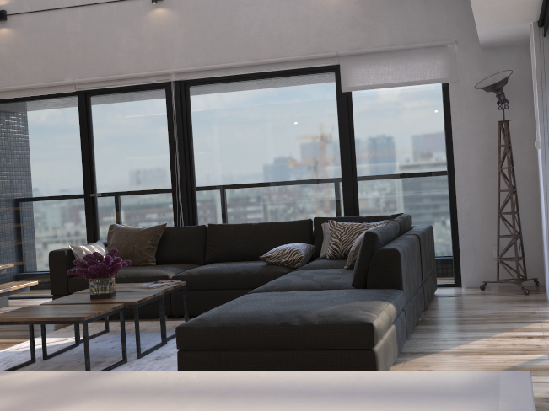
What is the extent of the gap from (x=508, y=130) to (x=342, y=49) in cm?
165

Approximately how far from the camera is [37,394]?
47.2 inches

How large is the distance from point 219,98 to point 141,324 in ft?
7.85

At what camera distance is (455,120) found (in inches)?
251

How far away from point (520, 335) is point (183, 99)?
4039 mm

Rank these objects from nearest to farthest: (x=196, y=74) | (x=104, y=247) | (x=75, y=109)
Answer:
(x=104, y=247), (x=196, y=74), (x=75, y=109)

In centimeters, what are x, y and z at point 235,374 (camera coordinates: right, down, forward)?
(-6, 27, 122)

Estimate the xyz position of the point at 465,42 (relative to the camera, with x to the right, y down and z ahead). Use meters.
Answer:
(1.65, -1.41, 6.32)

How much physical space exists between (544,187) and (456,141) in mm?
1262

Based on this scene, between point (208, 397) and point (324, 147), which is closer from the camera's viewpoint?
point (208, 397)

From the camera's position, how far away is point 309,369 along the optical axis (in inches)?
139

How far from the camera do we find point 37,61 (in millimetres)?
7591

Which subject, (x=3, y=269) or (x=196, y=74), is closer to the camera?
(x=196, y=74)

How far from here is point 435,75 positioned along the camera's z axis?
640cm

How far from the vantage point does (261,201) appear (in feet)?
23.1

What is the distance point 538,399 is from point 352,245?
8.84ft

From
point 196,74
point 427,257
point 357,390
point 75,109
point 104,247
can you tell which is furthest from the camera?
point 75,109

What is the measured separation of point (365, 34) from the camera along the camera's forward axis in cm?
658

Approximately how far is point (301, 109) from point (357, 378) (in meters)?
5.85

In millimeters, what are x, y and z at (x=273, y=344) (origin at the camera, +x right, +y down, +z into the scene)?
(-2, 656, 3569)

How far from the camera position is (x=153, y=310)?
597cm

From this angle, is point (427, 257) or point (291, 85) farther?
point (291, 85)

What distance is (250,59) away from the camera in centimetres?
692
